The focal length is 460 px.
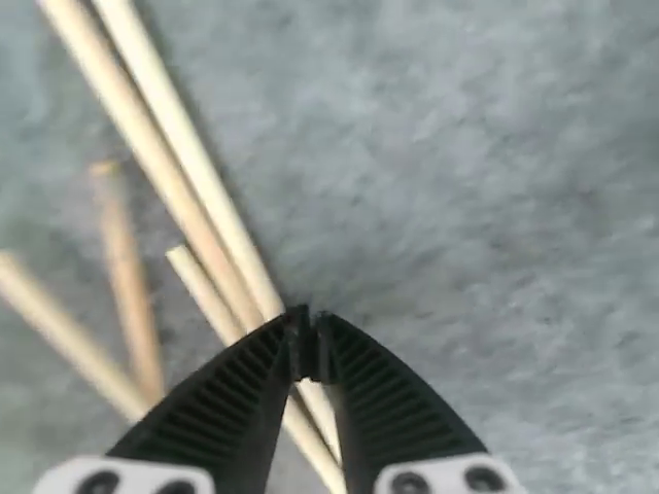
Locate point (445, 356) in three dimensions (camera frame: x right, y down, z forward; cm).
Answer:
(2.9, 3.0, 12.9)

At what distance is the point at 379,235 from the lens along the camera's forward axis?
0.113 metres

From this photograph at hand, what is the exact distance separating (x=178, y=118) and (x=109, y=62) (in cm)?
1.6

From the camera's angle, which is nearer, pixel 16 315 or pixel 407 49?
pixel 407 49

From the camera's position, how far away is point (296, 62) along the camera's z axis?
0.315 feet

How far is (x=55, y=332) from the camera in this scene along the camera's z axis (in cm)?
11.9

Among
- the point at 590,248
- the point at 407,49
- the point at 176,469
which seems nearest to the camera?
the point at 176,469

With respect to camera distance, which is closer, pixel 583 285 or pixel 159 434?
pixel 159 434

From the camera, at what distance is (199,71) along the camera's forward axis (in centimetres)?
9.6

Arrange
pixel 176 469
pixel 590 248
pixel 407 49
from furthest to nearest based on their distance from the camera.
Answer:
pixel 590 248 → pixel 407 49 → pixel 176 469

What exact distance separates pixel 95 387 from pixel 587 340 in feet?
0.450

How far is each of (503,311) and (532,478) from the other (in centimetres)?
6.7

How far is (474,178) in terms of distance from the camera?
0.355 ft

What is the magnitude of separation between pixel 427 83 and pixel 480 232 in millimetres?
38

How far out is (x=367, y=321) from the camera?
12.4 cm

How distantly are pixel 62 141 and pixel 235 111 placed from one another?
0.038m

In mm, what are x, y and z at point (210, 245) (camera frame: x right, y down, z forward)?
(-30, 0, 107)

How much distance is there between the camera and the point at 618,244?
117mm

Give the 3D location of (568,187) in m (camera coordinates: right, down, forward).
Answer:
(0.054, -0.014, 0.110)

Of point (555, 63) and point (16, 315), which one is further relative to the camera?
point (16, 315)

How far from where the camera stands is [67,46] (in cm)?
9.3

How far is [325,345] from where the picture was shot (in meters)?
0.113
